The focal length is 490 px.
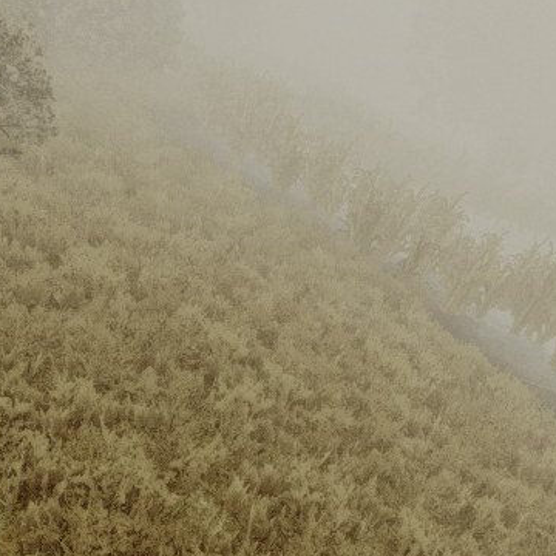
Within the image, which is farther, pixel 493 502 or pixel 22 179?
pixel 22 179

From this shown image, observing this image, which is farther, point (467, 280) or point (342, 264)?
point (467, 280)

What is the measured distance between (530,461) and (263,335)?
3912 mm

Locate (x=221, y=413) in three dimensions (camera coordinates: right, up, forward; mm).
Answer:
(-559, -1372, 4844)

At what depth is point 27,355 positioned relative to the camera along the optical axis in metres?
5.34

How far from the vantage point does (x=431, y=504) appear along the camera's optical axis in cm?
474

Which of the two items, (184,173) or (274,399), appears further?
(184,173)

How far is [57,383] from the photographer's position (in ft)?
16.3

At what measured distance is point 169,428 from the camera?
15.9 ft

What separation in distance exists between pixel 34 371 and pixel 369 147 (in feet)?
61.6

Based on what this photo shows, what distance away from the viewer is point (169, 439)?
439 centimetres

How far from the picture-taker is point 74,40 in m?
19.5

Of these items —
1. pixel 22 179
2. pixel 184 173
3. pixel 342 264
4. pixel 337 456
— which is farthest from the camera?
pixel 184 173

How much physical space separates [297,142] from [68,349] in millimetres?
10543

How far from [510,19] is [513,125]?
285 inches

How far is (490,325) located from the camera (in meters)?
10.8

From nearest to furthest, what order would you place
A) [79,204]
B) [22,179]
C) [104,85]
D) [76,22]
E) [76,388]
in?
[76,388]
[22,179]
[79,204]
[104,85]
[76,22]

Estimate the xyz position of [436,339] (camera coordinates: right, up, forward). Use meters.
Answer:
(2.83, -1.12, 8.59)

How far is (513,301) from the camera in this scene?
460 inches

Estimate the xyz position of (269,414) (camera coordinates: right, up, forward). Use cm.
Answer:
(-9, -153, 531)

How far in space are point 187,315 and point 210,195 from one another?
3606 mm
